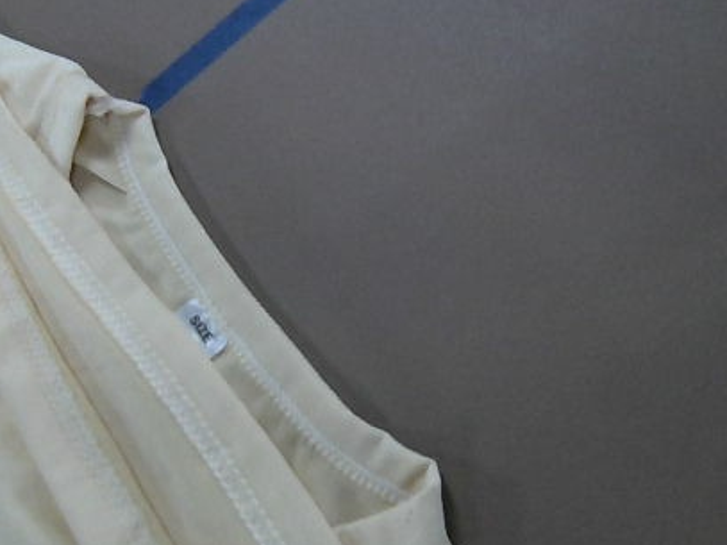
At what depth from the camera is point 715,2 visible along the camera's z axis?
0.23 meters

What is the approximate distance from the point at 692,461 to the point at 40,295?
207 mm

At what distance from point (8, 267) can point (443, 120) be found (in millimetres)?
155

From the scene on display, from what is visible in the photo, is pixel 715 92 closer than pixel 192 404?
Yes

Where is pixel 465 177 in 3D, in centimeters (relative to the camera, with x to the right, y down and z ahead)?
(3.0, -2.8, 24.0)

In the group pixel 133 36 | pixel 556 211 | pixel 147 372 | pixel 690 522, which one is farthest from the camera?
pixel 133 36

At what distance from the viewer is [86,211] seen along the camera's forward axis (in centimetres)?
27.1

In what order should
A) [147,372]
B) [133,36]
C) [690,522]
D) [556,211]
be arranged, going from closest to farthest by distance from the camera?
[690,522] → [556,211] → [147,372] → [133,36]

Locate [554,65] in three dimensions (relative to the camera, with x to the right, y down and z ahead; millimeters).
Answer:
(55, -60, 237)

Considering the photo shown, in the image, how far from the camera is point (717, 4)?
0.22 m

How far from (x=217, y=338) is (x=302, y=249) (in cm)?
3.8

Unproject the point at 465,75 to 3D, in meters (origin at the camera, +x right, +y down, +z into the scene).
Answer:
(0.030, -0.058, 0.245)

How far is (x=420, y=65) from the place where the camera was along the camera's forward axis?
0.819ft

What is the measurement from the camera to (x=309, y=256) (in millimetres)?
252

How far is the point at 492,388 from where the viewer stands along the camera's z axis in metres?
0.23

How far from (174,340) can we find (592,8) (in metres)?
0.16

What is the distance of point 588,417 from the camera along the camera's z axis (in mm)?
221

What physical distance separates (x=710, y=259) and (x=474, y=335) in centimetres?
6.6

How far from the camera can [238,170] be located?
26.3 centimetres

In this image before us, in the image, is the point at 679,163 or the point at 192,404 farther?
the point at 192,404

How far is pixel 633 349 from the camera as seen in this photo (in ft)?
0.72

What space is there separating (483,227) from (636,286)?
0.148ft

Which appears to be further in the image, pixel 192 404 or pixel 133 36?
pixel 133 36
